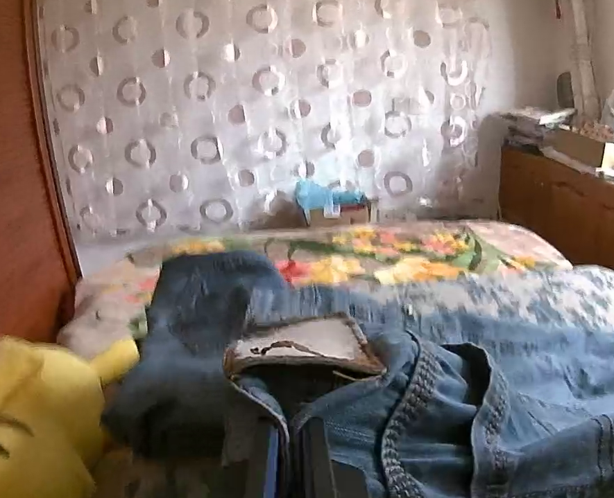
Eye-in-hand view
1. The surface at [193, 44] — depth?
Around 1.74 meters
2. Depth estimate for the yellow plush toy, please.
Around 0.33 meters
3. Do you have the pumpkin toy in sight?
No
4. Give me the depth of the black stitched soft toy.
Black stitched soft toy not visible
